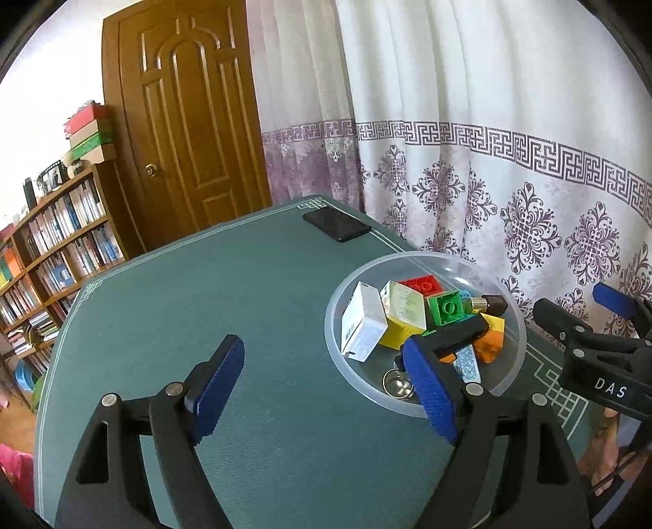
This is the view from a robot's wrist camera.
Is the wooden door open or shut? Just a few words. It's shut.
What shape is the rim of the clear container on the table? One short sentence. The rim is round.
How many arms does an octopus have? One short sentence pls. An octopus has eight arms.
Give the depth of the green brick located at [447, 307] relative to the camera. 249 mm
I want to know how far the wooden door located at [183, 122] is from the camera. 988 mm
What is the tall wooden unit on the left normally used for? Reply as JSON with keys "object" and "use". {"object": "bookshelf", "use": "storing and displaying books"}
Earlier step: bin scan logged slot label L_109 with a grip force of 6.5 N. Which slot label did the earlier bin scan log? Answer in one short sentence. The bin scan logged slot label L_109.
